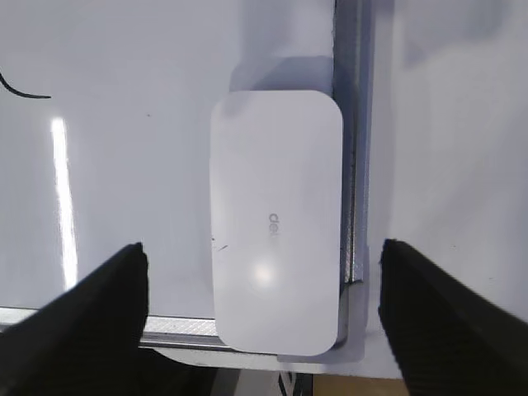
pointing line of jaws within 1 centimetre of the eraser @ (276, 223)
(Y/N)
N
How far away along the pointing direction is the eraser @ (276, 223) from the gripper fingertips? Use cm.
6.0 centimetres
